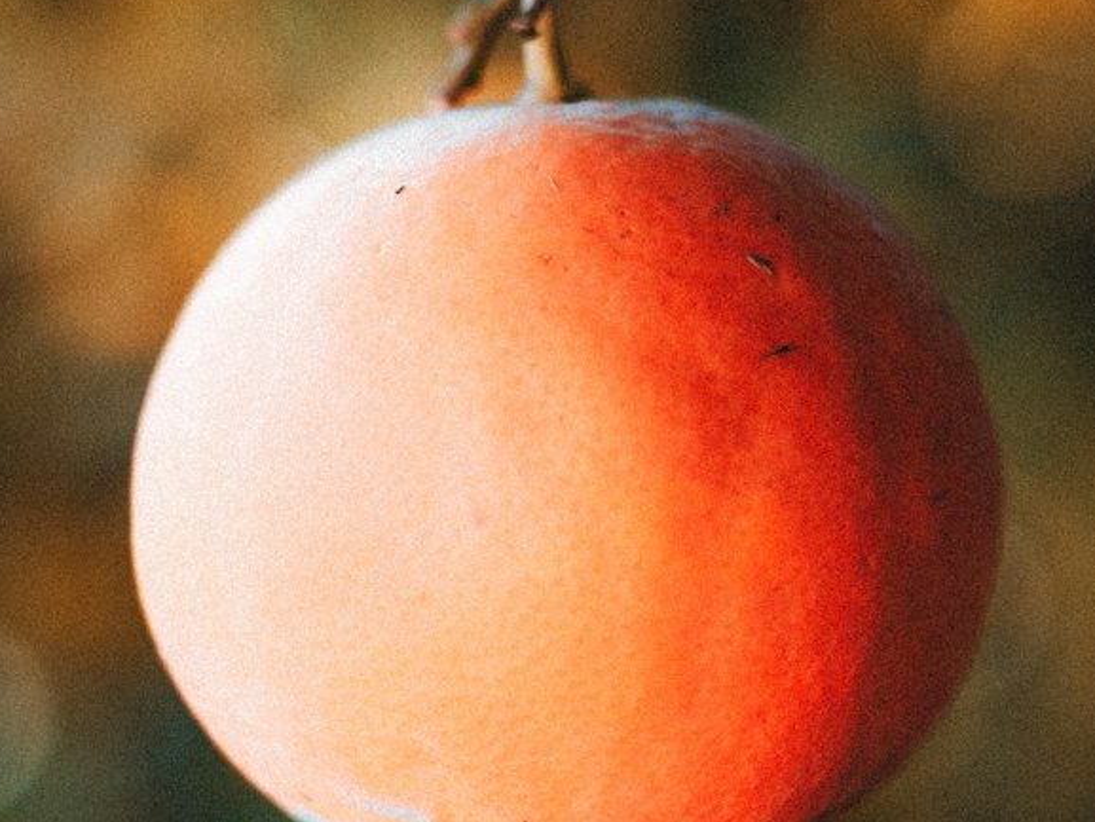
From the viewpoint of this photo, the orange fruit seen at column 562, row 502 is 20.0cm away.
